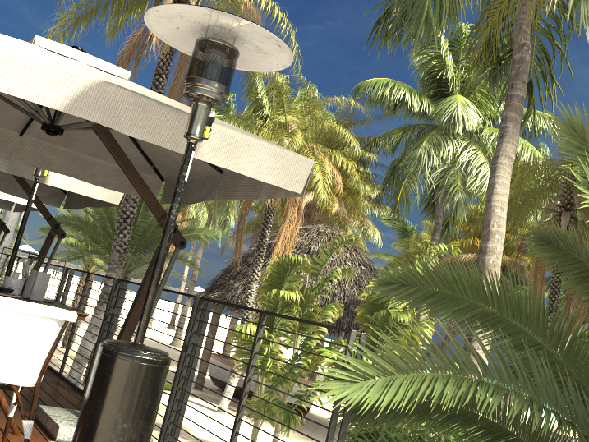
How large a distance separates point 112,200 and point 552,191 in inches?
572

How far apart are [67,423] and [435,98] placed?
1049 inches

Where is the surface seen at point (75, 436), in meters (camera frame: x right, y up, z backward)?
(-0.88, -0.87, -3.01)

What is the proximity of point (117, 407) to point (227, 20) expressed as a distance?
1673mm

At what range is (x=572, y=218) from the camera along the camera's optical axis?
19.7m

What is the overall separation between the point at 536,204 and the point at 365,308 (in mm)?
10576

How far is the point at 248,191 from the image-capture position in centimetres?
477

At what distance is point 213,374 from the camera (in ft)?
85.8

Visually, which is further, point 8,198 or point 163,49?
point 163,49

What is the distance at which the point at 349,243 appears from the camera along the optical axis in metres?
14.9

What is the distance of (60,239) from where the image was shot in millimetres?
7880

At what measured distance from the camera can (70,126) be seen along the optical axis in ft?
14.9

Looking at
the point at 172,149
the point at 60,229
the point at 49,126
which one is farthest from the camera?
the point at 60,229

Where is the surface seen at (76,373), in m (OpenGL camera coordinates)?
(-5.09, -3.56, -17.44)

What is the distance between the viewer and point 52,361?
2269 centimetres

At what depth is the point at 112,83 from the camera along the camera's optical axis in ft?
11.7

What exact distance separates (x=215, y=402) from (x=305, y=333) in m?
9.35

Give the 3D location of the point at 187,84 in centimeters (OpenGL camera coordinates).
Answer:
(-47, 61, -323)

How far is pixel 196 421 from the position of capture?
58.9 ft

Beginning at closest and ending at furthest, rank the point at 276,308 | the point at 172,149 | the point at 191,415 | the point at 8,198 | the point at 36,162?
the point at 172,149 < the point at 36,162 < the point at 8,198 < the point at 276,308 < the point at 191,415

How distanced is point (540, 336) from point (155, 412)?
2.44 m

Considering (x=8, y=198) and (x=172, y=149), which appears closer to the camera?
(x=172, y=149)
